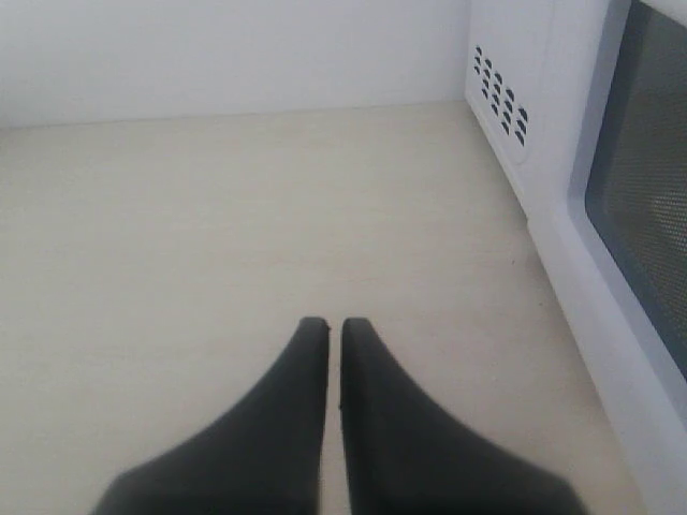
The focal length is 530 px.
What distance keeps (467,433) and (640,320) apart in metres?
0.225

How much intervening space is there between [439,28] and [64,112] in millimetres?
422

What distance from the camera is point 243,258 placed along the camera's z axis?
0.408m

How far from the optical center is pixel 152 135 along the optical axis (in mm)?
587

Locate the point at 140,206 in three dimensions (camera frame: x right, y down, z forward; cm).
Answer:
(-18.1, -2.4, 47.7)

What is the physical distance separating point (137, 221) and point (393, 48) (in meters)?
0.312

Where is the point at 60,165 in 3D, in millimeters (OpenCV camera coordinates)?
(-288, -70, 548)

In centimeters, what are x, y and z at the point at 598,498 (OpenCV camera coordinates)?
(12.0, 12.4, 24.9)

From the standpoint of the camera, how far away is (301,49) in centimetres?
55.9

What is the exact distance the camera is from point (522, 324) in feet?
1.103

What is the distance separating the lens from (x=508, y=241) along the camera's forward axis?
402mm

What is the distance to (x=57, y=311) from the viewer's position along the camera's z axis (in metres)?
0.375

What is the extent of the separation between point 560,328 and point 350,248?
158 mm

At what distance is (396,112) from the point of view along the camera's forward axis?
597mm

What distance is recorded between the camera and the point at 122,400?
1.021 feet

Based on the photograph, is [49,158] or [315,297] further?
[49,158]

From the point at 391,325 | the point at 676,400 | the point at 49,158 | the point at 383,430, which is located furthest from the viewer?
the point at 49,158

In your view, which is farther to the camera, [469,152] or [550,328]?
[469,152]

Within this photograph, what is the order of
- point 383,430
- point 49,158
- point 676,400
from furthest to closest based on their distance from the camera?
point 49,158
point 676,400
point 383,430

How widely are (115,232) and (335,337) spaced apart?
0.389 m

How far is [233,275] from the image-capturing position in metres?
0.393

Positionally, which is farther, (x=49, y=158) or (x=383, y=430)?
(x=49, y=158)
